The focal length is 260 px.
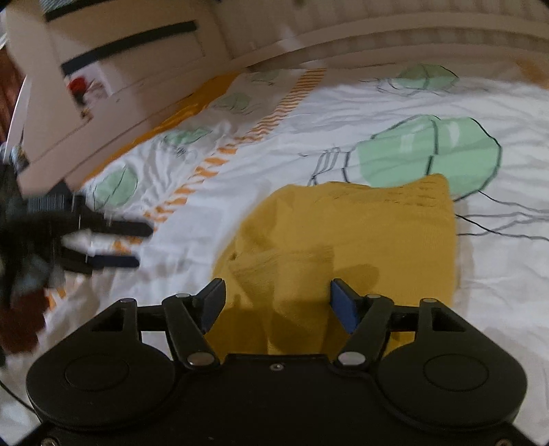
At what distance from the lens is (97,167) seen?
69.8cm

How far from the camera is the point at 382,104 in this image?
0.510 meters

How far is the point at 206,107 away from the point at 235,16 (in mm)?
617

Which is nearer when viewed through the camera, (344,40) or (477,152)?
(477,152)

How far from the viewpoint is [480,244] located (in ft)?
0.558

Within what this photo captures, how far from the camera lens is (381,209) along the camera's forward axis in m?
0.192

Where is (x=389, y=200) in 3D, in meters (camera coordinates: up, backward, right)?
(0.019, -0.192, 0.090)

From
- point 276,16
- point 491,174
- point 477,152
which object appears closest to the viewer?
point 491,174

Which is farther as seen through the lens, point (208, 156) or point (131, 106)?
point (131, 106)

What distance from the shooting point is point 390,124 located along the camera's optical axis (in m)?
0.399

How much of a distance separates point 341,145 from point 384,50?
78.6 cm

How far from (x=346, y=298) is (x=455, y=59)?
1.010 meters

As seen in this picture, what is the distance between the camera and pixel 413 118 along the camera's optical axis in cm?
38.0

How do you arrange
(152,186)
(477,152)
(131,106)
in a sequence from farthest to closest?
(131,106) → (152,186) → (477,152)

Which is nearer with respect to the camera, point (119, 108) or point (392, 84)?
point (392, 84)

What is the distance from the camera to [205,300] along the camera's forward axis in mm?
101

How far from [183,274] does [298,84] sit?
2.738 ft

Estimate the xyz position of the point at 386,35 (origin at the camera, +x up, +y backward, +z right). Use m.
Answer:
(0.785, -0.772, 0.455)

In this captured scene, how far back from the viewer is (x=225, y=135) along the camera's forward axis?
2.215 ft

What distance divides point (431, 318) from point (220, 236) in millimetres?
276

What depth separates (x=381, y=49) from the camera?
81.1 cm

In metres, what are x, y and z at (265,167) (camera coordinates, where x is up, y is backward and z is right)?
(0.100, -0.441, -0.021)

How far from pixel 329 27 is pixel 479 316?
115.8 cm
